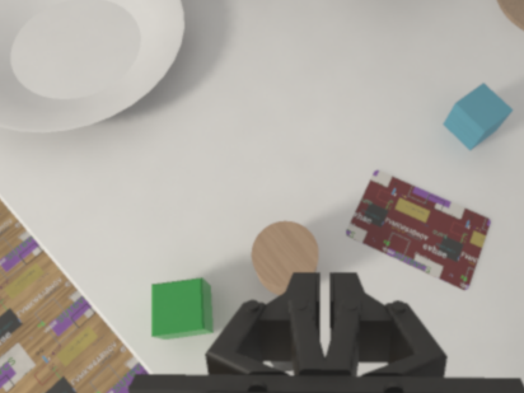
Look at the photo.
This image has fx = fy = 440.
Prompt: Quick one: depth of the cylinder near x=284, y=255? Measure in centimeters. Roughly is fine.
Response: Roughly 25cm.

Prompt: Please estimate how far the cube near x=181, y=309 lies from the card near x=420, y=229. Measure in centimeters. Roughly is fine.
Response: Roughly 16cm.

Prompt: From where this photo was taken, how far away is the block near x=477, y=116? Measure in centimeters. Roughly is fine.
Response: Roughly 28cm.

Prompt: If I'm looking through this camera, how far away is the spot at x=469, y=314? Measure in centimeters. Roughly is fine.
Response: Roughly 26cm.

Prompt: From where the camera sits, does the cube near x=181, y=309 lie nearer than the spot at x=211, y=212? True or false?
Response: True.

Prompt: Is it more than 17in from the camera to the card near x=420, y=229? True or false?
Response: False.

